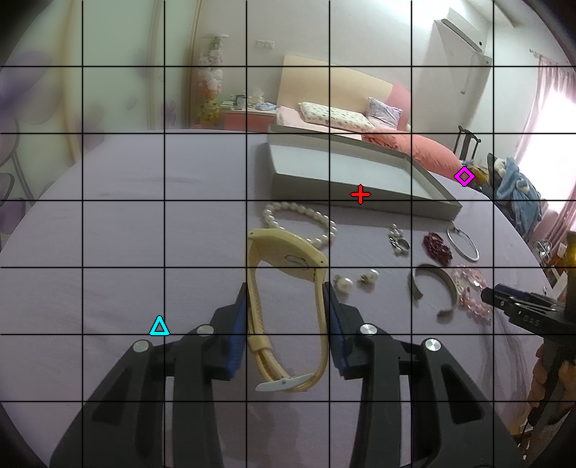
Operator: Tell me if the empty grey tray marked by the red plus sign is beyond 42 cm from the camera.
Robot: no
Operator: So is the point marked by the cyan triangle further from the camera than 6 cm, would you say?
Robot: yes
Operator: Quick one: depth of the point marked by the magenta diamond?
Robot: approximately 114.7 cm
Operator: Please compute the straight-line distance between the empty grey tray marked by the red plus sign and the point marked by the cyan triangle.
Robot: approximately 24.7 cm
